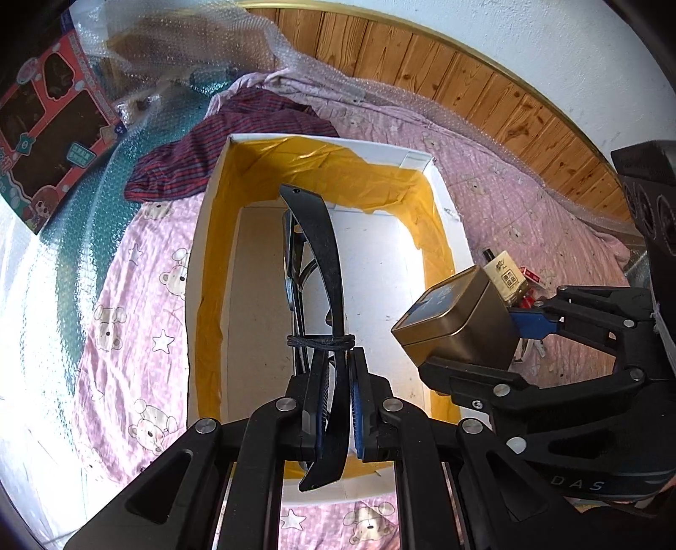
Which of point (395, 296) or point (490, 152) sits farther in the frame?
point (490, 152)

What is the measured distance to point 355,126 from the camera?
0.446 m

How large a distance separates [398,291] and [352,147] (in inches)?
7.11

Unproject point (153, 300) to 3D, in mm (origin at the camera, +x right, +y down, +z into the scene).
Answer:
(-224, 17, 257)

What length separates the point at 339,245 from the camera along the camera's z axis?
331 mm

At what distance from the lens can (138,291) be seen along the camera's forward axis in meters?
0.256

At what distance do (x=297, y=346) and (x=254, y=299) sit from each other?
7.12 inches

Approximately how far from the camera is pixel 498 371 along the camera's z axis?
90mm

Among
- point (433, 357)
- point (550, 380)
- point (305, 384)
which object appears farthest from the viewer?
point (550, 380)

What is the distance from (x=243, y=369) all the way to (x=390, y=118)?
0.553m

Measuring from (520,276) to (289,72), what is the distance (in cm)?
59.1

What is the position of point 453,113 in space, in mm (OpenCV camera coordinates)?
(268, -400, 456)

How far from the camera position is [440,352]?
0.383 ft

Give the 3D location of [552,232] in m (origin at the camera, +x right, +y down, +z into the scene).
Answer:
(0.537, -0.136, 0.472)

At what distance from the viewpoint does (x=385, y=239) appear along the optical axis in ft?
1.140

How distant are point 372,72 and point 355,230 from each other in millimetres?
403

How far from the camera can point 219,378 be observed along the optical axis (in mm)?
223

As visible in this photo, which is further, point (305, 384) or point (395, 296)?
point (395, 296)

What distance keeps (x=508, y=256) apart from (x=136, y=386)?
53.7cm

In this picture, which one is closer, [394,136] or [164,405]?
[164,405]

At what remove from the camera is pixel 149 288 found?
26.1 centimetres

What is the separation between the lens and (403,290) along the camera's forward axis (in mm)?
323

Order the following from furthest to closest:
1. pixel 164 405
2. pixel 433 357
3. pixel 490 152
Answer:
pixel 490 152, pixel 164 405, pixel 433 357
